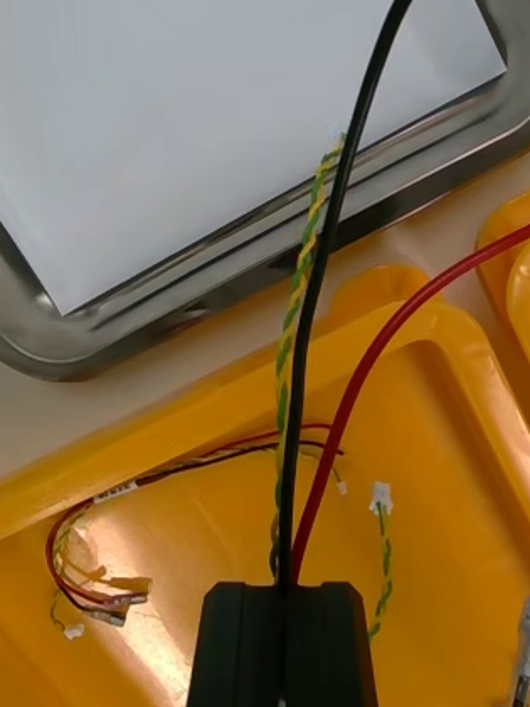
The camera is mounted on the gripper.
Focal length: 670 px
Which one is more distant from the lens: the point at (382, 88) or the point at (391, 396)? The point at (391, 396), it's more distant.
How far is the point at (2, 507) from where the picture was taken? No need to be exact. Roughly 26 cm from the viewpoint.
How much distance separates the camera from the point at (54, 603)? No need to be exact. The camera is 36 cm from the point at (54, 603).
I need to know: is the point at (510, 531) nearer the camera than the point at (497, 281) is? (yes/no) No.
How far apart, point to point, are the point at (510, 531) and the point at (2, 507)? No need to be exact. Close to 23 cm.
